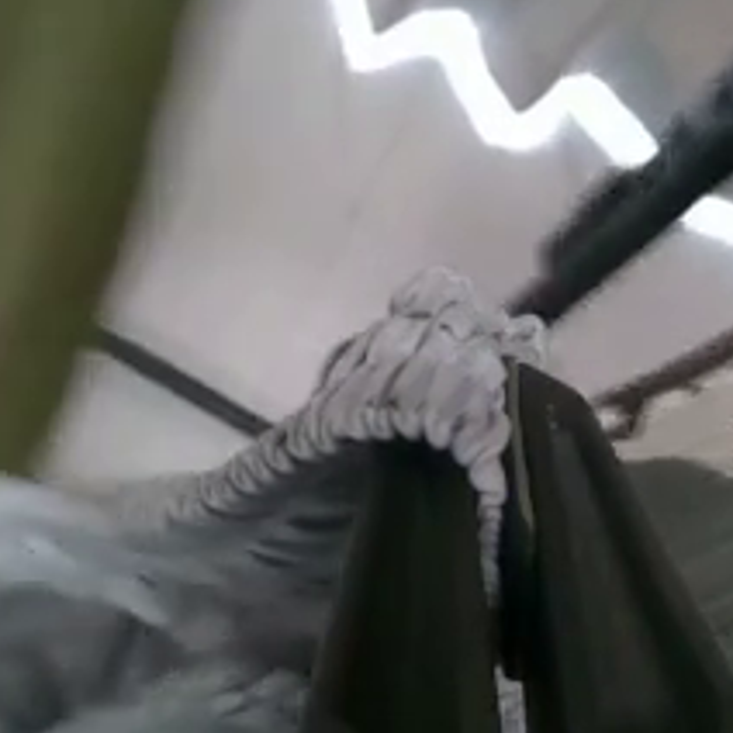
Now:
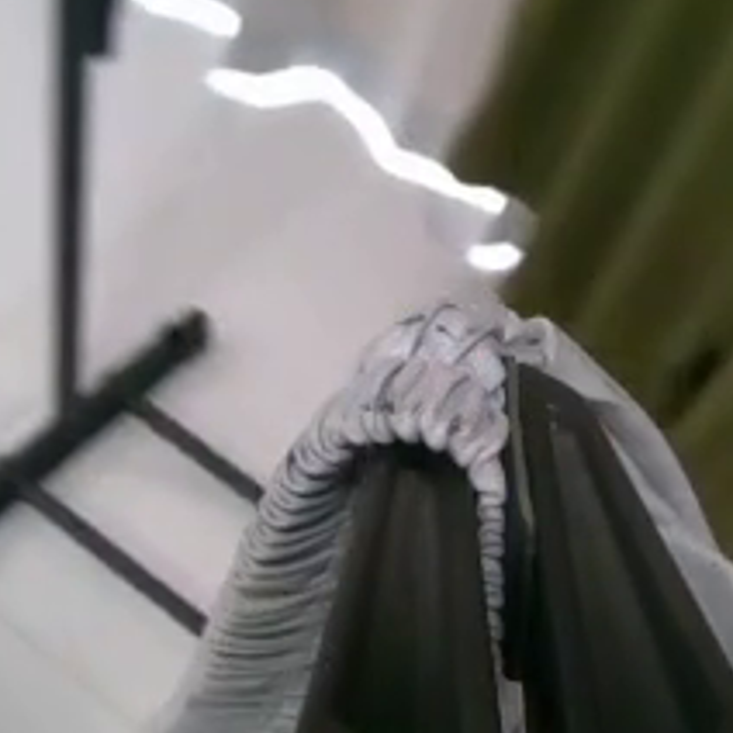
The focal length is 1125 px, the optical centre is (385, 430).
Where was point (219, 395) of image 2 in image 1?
out of view
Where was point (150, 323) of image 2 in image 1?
out of view
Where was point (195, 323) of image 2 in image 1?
out of view
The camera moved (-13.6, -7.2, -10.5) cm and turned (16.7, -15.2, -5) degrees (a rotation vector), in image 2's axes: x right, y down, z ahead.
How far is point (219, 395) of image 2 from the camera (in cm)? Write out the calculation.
In image 1: out of view, so can't triangulate
Estimated depth ≈ 114.4 cm
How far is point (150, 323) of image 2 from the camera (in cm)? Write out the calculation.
In image 1: out of view, so can't triangulate
Estimated depth ≈ 117.9 cm
